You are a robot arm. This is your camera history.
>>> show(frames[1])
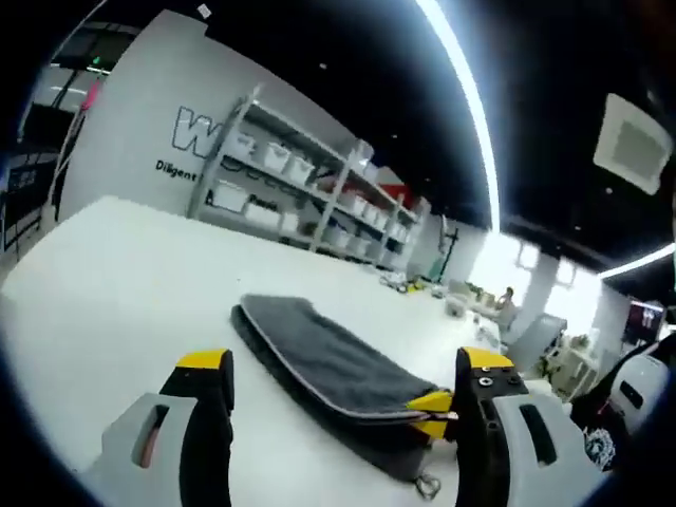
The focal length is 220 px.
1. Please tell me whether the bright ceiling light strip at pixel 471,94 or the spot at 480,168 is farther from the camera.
The spot at 480,168
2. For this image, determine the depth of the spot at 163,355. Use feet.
0.5 ft
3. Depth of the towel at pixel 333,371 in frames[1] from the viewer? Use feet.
0.8 ft
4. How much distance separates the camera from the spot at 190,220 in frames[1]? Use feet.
2.6 ft
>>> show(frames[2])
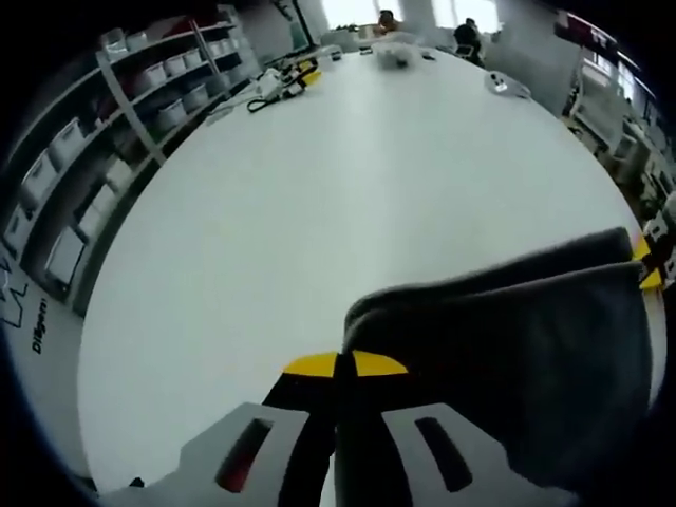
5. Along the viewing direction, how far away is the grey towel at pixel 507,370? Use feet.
0.3 ft
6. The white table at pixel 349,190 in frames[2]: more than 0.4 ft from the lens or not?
Yes
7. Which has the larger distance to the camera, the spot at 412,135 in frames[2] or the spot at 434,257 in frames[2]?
The spot at 412,135 in frames[2]
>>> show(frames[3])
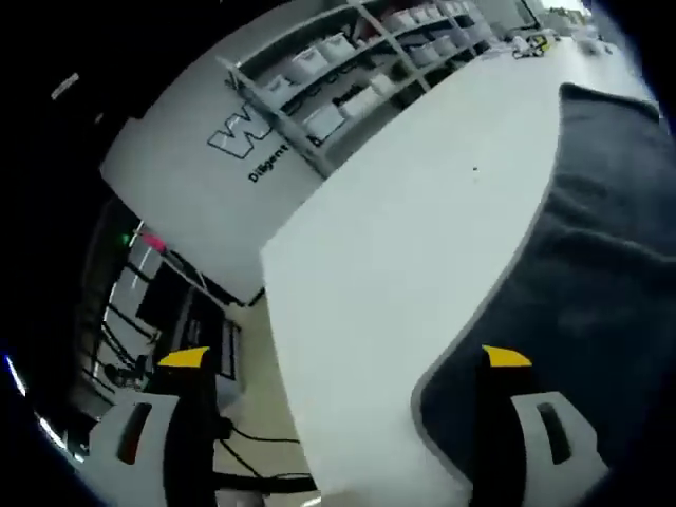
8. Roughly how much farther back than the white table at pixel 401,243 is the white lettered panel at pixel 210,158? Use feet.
5.1 ft
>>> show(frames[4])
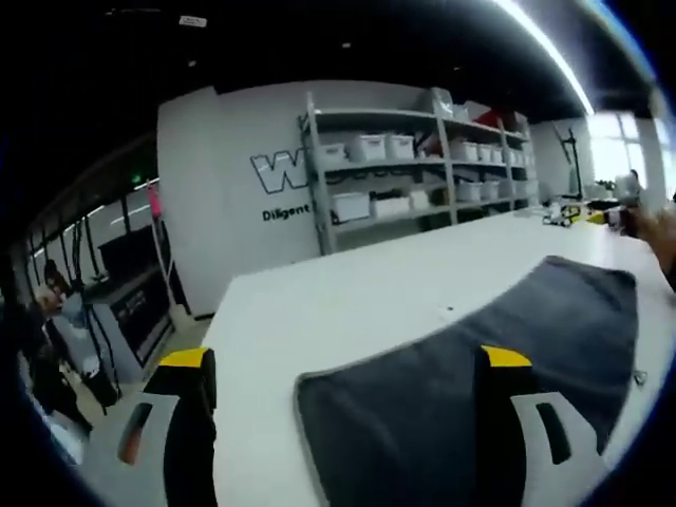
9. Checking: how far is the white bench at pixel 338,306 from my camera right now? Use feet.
1.6 ft
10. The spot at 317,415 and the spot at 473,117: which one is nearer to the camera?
The spot at 317,415
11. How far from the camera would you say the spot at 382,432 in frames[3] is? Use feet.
0.6 ft
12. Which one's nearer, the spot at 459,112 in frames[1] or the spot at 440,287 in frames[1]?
The spot at 440,287 in frames[1]
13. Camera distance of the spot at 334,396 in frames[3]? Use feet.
0.8 ft
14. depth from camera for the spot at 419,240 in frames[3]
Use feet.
1.1 ft
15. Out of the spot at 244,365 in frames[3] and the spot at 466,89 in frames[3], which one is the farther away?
The spot at 244,365 in frames[3]
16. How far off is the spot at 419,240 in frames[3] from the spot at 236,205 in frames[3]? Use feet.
7.5 ft
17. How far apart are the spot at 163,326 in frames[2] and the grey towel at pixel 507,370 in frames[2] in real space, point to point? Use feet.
1.1 ft
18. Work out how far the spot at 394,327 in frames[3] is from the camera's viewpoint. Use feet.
0.9 ft
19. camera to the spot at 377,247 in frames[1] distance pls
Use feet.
13.3 ft
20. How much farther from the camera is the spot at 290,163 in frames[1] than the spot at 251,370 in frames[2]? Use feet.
6.8 ft
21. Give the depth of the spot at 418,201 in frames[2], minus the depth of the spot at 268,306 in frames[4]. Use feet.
-1.1 ft
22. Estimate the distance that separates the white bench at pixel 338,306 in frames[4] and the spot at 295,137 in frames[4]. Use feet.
7.8 ft
